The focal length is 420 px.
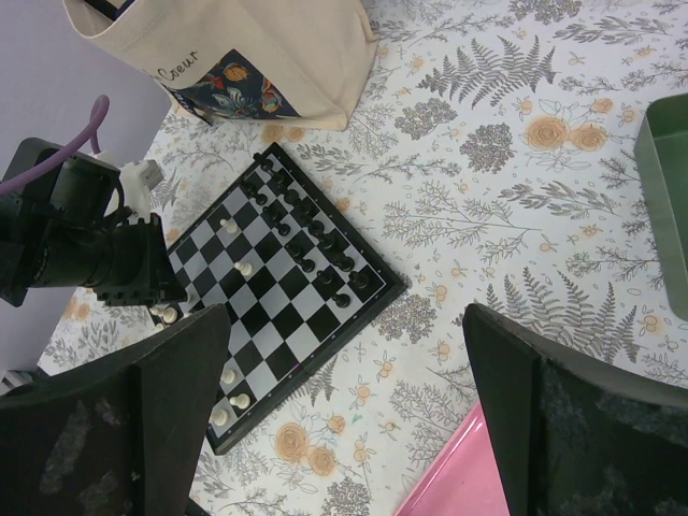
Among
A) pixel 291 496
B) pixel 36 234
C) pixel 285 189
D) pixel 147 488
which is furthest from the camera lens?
pixel 285 189

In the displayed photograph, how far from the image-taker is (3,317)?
65.0 cm

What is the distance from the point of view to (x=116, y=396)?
0.08m

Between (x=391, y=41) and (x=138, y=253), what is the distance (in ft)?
1.38

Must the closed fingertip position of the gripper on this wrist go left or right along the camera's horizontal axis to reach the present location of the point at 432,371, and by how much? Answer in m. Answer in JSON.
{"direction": "right", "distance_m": 0.085}

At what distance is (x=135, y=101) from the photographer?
2.330 feet

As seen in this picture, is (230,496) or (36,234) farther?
(230,496)

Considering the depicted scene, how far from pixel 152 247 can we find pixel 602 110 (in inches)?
19.13

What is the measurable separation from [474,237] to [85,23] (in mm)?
460

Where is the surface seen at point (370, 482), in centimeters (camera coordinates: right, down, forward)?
(2.1, 21.3, 40.7)

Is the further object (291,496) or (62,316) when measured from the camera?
(62,316)

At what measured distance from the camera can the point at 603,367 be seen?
0.09 m

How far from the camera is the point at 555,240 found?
1.330 feet

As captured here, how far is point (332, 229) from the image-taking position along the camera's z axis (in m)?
0.49

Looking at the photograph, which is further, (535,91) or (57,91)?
(57,91)

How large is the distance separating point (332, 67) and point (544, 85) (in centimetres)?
24.1

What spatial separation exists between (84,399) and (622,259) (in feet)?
1.39

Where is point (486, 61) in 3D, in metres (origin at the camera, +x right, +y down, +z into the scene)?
(0.164, -0.239, 0.497)

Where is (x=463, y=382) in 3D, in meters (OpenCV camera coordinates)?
(0.110, 0.114, 0.400)

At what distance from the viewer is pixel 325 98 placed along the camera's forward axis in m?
0.51

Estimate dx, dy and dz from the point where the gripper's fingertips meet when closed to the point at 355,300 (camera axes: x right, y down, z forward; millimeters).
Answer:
(9, 21, 303)

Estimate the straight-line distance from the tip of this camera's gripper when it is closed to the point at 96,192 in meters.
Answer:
0.30

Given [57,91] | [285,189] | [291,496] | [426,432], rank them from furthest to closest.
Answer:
[57,91] > [285,189] > [291,496] > [426,432]

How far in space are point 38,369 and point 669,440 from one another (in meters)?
0.82

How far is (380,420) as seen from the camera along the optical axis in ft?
1.38

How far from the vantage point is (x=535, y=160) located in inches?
17.19

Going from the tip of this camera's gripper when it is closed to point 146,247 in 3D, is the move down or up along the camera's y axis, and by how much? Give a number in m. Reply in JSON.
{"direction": "up", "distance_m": 0.035}
